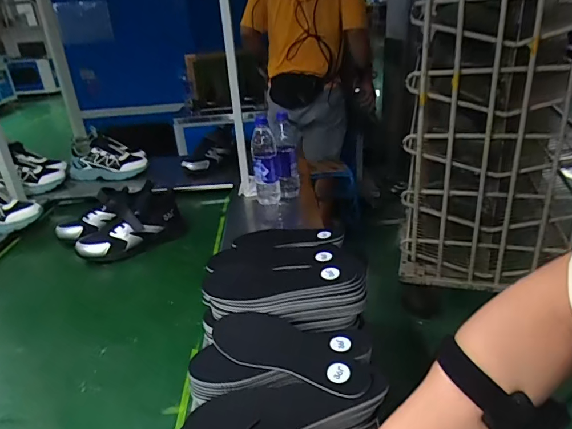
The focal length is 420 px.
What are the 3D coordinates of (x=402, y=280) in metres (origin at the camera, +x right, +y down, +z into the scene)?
(0.452, 0.259, 1.652)

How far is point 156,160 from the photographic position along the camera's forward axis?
1.28 meters

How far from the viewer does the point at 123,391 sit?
61.8 centimetres

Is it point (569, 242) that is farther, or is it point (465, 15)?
point (569, 242)

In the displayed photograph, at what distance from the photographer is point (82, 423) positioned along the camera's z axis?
57.7 cm

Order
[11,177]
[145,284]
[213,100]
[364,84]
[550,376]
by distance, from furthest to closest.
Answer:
[213,100] > [364,84] > [11,177] > [145,284] > [550,376]

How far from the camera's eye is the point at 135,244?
94.8 cm

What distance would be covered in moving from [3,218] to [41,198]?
22.8 centimetres

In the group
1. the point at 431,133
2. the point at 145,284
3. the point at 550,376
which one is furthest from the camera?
the point at 431,133

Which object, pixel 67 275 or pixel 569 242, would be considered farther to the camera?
pixel 569 242

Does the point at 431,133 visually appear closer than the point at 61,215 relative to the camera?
No

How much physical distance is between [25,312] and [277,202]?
1.986 feet

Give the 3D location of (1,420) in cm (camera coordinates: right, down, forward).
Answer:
(-39.6, 28.7, 59.1)

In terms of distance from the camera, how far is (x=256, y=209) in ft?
3.63

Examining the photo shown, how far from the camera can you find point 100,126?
2.22 metres

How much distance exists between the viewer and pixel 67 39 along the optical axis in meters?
2.14

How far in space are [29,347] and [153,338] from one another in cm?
21.5

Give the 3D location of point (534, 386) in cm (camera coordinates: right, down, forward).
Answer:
(17.6, 12.2, 30.0)

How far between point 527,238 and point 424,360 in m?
0.58

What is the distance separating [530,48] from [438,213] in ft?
1.97

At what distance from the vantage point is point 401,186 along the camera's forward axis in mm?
2820

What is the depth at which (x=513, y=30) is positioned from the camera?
4.815 ft

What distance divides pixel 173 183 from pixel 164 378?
77.9cm
